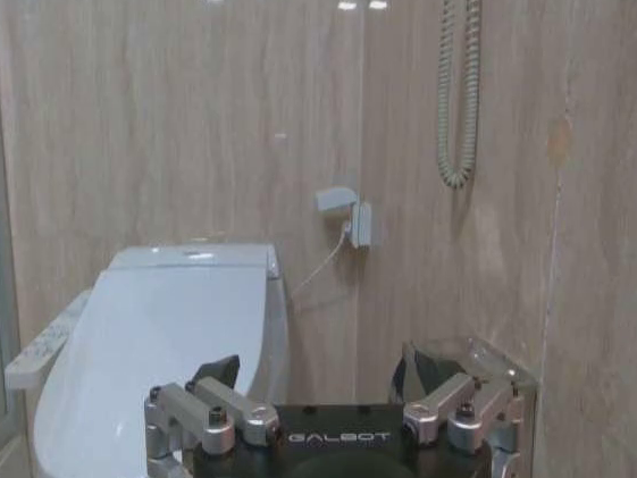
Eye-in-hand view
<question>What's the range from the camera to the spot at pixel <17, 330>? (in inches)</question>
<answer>41.8</answer>
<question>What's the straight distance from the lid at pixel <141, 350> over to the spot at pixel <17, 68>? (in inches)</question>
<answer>32.5</answer>
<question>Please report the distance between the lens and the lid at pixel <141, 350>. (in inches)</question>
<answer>25.7</answer>
